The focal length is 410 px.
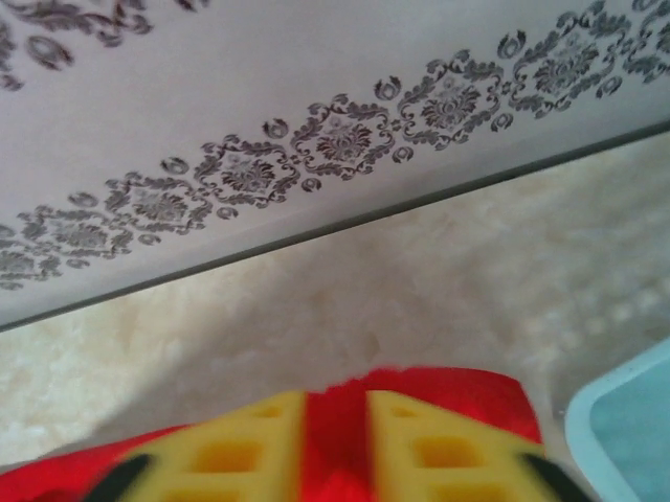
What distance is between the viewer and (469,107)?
0.219m

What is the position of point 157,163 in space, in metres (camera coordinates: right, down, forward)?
(-0.093, -0.048, 0.214)

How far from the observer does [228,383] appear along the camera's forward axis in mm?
273

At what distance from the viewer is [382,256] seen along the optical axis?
274mm

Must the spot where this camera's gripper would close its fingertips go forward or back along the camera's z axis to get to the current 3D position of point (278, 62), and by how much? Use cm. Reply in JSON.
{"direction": "forward", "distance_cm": 8.0}

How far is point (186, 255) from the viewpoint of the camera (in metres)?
0.302

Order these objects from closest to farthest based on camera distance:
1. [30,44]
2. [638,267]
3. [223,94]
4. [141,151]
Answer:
1. [30,44]
2. [223,94]
3. [141,151]
4. [638,267]

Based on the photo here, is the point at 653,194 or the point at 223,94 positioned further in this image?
the point at 653,194

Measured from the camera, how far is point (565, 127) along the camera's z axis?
0.249 meters

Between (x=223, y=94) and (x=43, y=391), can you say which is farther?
(x=43, y=391)

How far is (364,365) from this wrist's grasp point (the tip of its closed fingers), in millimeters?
164

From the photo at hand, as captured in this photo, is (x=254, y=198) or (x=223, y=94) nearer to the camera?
(x=223, y=94)

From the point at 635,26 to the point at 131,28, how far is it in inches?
8.68

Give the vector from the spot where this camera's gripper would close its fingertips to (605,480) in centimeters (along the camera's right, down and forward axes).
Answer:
(9.1, 4.1, 4.5)

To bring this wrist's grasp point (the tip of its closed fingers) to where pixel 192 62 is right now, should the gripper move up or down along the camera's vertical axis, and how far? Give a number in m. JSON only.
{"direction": "up", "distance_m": 0.113}

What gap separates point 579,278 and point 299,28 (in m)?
0.201

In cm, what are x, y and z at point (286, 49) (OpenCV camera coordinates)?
(-2.0, -8.5, 16.8)

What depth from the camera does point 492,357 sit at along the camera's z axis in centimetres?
23.6

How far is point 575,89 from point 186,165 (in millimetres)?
214

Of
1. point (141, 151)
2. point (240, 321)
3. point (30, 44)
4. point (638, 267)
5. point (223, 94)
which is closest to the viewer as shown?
point (30, 44)

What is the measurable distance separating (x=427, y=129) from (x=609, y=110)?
0.114 metres

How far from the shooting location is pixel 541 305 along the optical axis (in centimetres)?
23.8

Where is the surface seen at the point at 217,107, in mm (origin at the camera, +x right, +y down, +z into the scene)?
(-54, -68, 188)

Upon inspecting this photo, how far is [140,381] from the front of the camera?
291 mm

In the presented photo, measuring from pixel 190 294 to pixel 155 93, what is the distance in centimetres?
16.6

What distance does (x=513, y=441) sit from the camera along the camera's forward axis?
6.7 cm

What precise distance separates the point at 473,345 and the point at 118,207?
22.3cm
